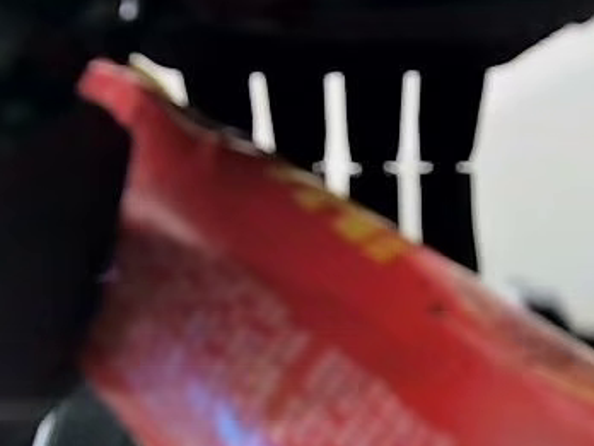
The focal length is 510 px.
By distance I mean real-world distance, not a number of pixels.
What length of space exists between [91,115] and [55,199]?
1.1 cm

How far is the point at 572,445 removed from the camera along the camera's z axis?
64mm

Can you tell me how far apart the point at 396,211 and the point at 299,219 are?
0.136 feet

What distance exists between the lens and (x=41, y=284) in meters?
0.070

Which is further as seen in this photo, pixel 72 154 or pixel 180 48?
pixel 180 48

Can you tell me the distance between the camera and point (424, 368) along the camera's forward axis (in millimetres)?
73

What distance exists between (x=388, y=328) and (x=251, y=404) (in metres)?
0.023

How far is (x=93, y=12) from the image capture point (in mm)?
61

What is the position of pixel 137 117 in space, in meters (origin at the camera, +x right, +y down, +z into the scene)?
(-0.029, -0.020, 0.097)

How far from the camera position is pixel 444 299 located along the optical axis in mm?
77

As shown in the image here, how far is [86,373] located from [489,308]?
64 mm

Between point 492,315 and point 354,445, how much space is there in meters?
0.028

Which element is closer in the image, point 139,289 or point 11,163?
point 11,163

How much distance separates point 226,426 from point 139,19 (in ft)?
0.188

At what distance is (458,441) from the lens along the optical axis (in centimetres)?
6.8

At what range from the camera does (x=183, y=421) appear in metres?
0.081

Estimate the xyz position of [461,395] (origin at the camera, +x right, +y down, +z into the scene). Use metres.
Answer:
(0.023, 0.024, 0.070)

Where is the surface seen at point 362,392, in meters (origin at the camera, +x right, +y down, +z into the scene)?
(0.010, 0.024, 0.074)

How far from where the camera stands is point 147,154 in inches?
3.61

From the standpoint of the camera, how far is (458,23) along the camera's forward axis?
0.058 m
